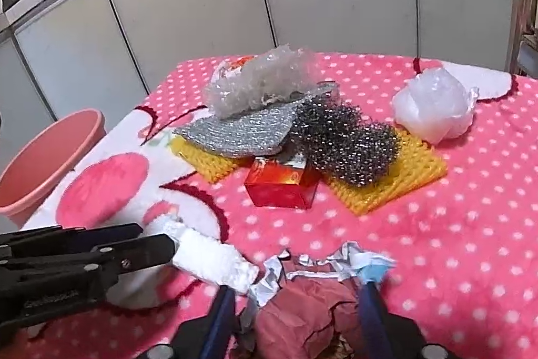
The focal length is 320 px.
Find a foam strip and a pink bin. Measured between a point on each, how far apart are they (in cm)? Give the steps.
Foam strip: pixel (217, 261), depth ≈ 18.3 cm
Pink bin: pixel (43, 167), depth ≈ 43.9 cm
Difference in the image plane ≈ 41.3 cm
Depth difference = 43.9 - 18.3 = 25.6 cm
Total distance = √(difference in the image plane² + depth difference²) = √(41.3² + 25.6²) = 48.6 cm
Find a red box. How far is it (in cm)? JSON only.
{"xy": [280, 182], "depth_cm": 20.7}
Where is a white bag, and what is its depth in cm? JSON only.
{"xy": [434, 105], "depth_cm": 21.3}
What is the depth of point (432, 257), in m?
0.177
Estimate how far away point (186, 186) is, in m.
0.258
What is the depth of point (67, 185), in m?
0.288
